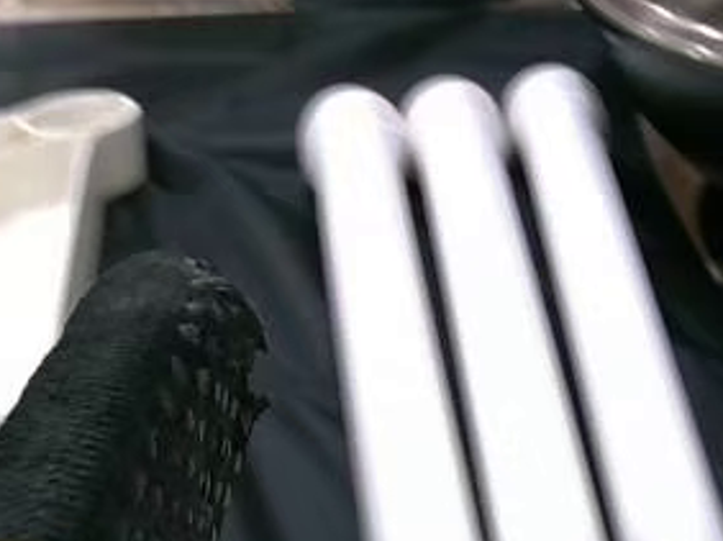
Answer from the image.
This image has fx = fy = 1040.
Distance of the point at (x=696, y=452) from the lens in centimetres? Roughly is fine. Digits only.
31
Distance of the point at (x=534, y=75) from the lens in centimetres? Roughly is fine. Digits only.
51
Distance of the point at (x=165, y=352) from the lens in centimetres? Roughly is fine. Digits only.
8
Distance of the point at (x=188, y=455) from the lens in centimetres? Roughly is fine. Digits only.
8
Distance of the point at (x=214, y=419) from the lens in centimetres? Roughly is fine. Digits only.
9
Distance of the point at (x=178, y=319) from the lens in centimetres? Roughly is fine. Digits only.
9
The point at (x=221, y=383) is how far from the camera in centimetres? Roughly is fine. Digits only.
9
